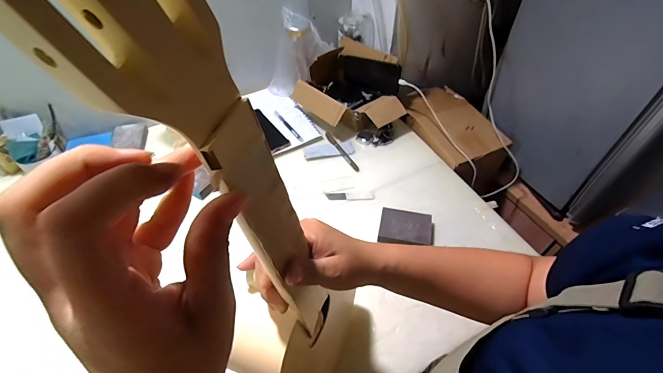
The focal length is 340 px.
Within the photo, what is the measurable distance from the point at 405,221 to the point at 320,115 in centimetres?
33.7

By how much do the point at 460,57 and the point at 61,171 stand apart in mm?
956

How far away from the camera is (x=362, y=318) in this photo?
557 millimetres

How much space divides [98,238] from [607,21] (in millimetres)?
967

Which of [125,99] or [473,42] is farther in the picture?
[473,42]

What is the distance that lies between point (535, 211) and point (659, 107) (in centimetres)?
34.5

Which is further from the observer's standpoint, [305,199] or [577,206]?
[577,206]

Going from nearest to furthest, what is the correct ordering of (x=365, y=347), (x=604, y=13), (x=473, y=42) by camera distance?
(x=365, y=347) < (x=604, y=13) < (x=473, y=42)

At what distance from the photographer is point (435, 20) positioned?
0.827 m

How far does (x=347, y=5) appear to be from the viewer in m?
0.892

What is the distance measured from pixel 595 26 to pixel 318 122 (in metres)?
0.640

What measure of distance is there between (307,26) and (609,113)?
30.20 inches

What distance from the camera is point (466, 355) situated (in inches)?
9.88

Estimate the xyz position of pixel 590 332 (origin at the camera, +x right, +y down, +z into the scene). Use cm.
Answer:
(15.4, 8.7, 20.3)

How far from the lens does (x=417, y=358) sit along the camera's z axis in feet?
1.741

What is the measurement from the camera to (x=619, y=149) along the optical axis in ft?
2.216

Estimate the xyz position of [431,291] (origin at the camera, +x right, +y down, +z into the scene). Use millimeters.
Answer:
(99, 104, 337)

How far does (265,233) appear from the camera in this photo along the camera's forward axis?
0.199 metres

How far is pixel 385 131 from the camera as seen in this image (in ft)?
2.732

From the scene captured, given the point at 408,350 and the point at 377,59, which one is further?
the point at 377,59

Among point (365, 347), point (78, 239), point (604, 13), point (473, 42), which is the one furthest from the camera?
point (473, 42)

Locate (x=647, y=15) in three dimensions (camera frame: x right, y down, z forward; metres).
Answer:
(0.621, -0.336, 0.672)

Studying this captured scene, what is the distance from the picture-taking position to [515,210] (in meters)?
0.901
